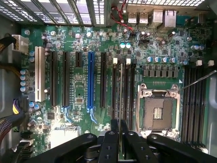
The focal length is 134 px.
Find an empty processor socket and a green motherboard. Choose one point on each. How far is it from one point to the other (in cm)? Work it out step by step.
Empty processor socket: at (158, 112), depth ≈ 23.0 cm
Green motherboard: at (78, 37), depth ≈ 21.9 cm
Offset in the image plane ≈ 18.5 cm
Depth offset = 23.0 − 21.9 = 1.1 cm
Straight-line distance = √(offset in the image plane² + depth offset²) = √(18.5² + 1.1²) = 18.5 cm
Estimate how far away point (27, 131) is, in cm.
22.5
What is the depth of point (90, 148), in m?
0.095
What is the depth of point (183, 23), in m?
0.222
